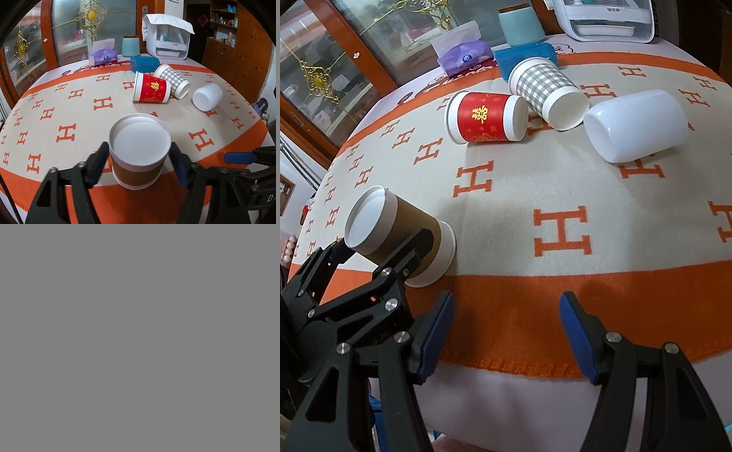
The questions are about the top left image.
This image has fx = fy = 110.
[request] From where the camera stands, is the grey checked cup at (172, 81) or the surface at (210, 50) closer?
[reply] the grey checked cup at (172, 81)
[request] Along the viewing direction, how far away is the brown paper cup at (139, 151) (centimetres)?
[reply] 7.7 cm
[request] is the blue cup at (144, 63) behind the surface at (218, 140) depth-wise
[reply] yes
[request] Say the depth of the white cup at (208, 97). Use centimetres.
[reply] 19.7 cm
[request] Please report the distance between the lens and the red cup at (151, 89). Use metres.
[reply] 0.207 m
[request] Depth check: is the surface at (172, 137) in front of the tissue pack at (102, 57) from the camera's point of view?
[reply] yes
